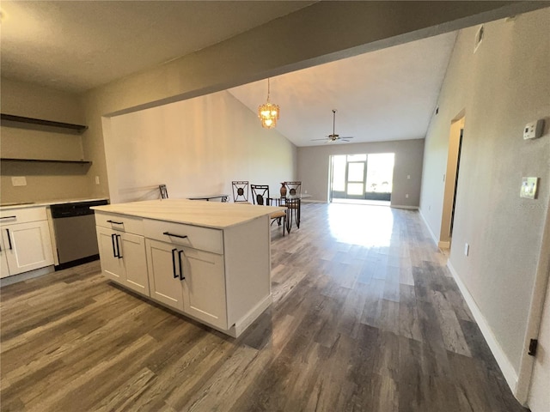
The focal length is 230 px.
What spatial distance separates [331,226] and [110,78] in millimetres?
4598

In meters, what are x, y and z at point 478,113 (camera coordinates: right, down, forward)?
(2.01, -0.91, 2.23)

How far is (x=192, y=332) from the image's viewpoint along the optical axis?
175 centimetres

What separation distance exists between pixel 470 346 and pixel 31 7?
3868 mm

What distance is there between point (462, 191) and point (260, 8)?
2.77 m

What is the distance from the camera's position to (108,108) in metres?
2.90

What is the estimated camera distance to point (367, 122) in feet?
21.7

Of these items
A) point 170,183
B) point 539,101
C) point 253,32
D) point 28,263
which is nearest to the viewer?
point 539,101

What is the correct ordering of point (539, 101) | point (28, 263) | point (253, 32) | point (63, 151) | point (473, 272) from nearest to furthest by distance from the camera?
point (539, 101)
point (253, 32)
point (473, 272)
point (28, 263)
point (63, 151)

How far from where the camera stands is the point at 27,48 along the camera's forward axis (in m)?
2.08

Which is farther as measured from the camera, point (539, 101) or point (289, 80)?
point (289, 80)

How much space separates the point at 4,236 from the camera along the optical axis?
2.45 meters

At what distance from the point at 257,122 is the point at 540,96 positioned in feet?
21.3

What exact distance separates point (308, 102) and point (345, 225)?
3.33m

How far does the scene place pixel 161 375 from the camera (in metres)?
1.38

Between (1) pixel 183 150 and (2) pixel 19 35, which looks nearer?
(2) pixel 19 35

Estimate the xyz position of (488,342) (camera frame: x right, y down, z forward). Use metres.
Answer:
(1.52, 0.97, 1.60)

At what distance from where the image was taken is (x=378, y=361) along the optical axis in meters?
1.47

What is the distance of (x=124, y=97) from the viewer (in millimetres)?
2711

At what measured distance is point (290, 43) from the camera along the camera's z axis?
1582 millimetres

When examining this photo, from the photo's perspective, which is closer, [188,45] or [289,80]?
[188,45]

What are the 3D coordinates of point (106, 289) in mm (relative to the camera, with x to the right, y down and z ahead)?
(-1780, 888, 2393)

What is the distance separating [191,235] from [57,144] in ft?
10.1
